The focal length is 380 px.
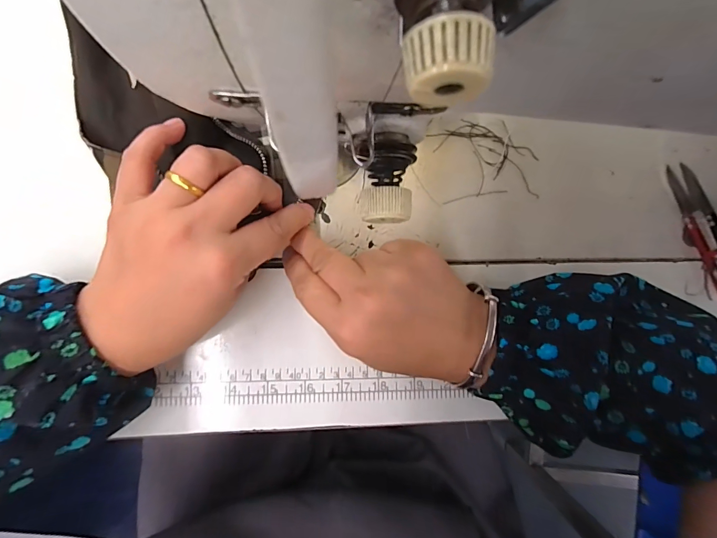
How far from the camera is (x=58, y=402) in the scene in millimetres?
196

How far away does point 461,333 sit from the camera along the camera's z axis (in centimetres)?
22.1

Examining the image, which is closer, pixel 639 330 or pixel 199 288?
pixel 199 288

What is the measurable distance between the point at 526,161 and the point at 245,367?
250 mm

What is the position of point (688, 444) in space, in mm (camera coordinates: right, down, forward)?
(186, 98, 214)

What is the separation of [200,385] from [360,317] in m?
0.137

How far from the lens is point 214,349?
26.9 cm

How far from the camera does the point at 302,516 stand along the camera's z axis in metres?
0.302

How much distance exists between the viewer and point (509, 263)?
0.278 m

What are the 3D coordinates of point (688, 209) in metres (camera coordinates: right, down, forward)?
(0.239, -0.044, 0.268)

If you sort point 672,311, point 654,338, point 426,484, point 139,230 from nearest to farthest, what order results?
point 139,230
point 654,338
point 672,311
point 426,484

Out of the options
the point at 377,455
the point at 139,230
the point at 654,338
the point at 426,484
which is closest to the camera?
the point at 139,230

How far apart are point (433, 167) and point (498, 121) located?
0.060 meters

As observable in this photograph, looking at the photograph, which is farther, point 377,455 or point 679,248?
point 377,455

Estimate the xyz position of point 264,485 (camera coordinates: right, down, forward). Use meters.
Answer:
(-0.088, 0.202, 0.371)

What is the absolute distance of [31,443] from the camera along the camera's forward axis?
203mm

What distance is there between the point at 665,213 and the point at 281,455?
0.394m

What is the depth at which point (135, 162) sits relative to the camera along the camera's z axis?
203mm

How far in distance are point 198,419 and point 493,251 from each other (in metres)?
0.236

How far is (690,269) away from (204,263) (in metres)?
0.338

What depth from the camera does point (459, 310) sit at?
8.71 inches

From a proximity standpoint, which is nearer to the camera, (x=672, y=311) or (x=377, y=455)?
(x=672, y=311)

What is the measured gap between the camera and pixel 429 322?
21.4 cm
